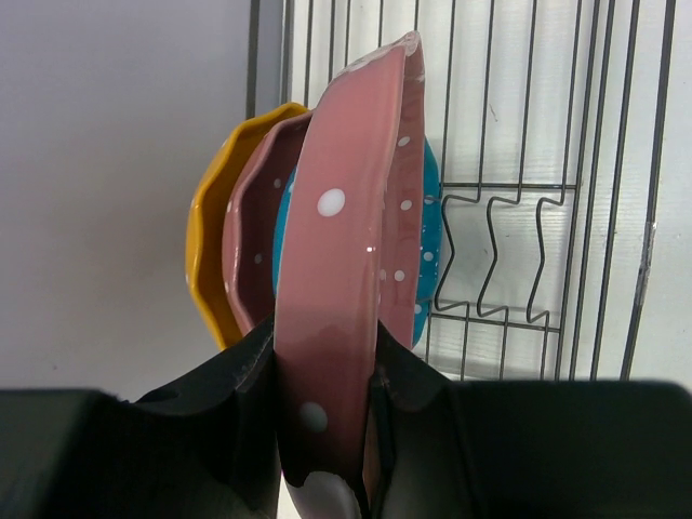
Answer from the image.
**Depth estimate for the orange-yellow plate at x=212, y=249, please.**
23.9 centimeters

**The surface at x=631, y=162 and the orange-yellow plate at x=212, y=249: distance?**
30.9 centimeters

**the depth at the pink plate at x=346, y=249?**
9.4 centimeters

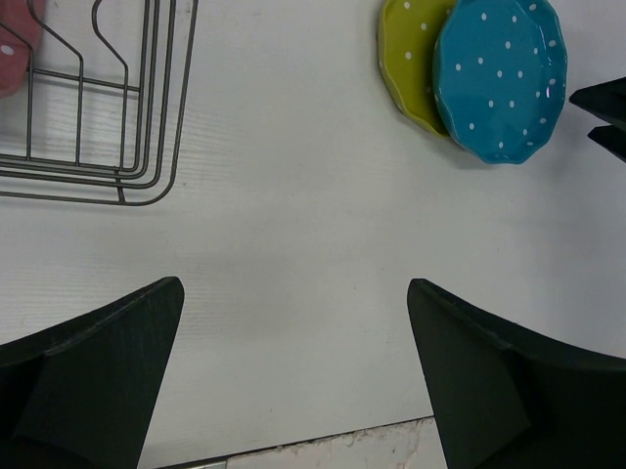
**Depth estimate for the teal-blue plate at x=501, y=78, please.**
42.6 centimeters

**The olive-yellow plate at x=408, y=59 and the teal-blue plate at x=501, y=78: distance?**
11.7 centimeters

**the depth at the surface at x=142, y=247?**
32.7 centimeters

